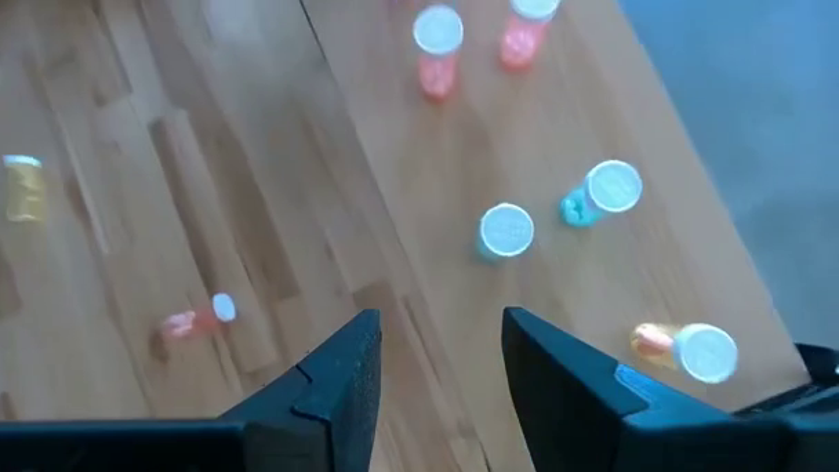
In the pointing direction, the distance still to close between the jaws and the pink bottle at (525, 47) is 20.6 cm.
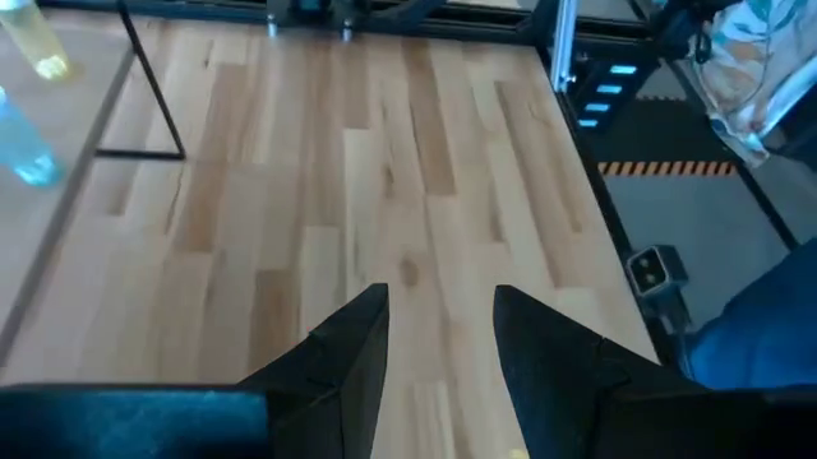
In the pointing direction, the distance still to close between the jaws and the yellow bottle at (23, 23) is 23.8 cm.
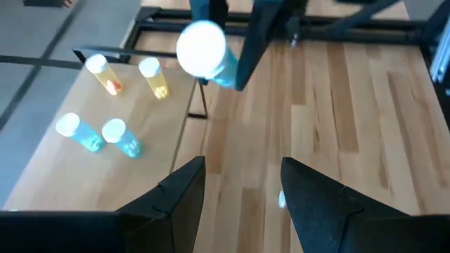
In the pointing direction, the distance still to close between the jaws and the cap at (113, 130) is 14.1 cm.
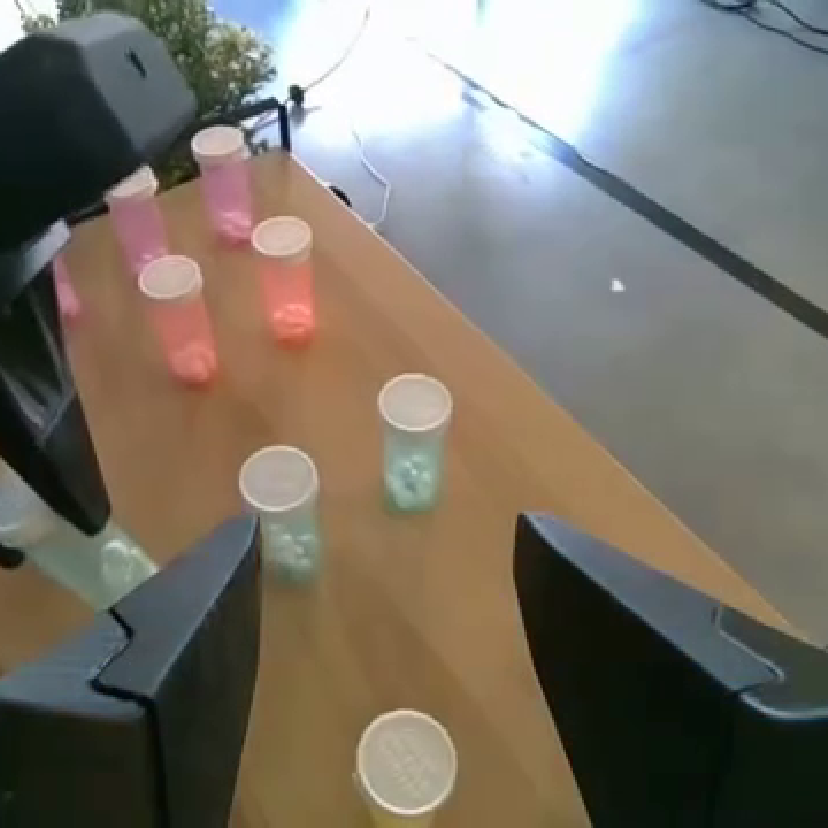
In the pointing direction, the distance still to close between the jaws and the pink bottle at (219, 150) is 30.5 cm.
